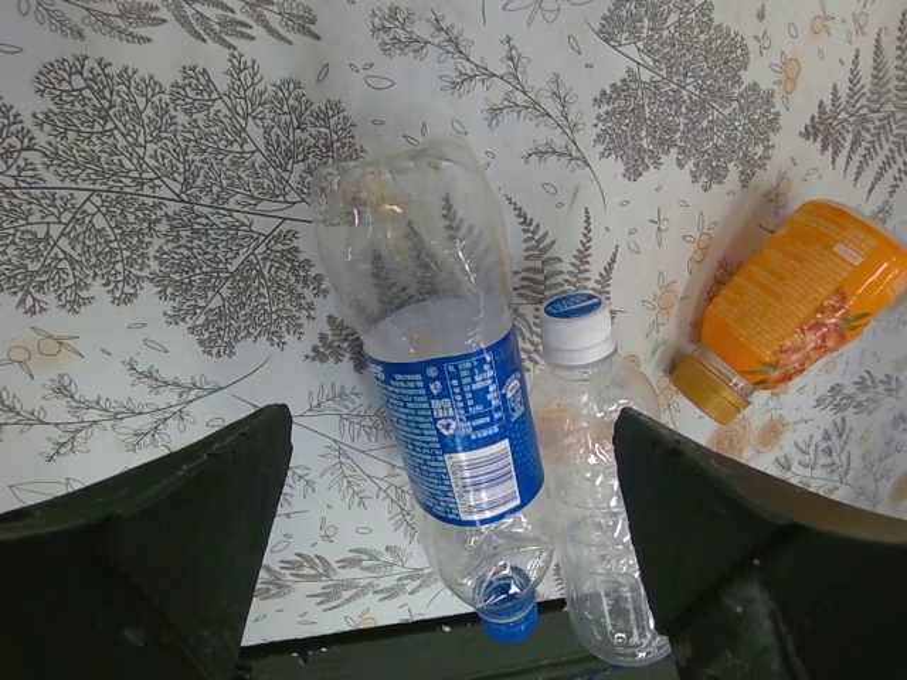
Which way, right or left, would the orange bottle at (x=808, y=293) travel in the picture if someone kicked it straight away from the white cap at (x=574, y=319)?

right

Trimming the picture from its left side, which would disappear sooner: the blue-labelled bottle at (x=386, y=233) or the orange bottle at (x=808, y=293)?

the blue-labelled bottle

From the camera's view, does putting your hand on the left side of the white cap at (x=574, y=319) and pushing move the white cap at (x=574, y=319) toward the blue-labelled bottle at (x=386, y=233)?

no

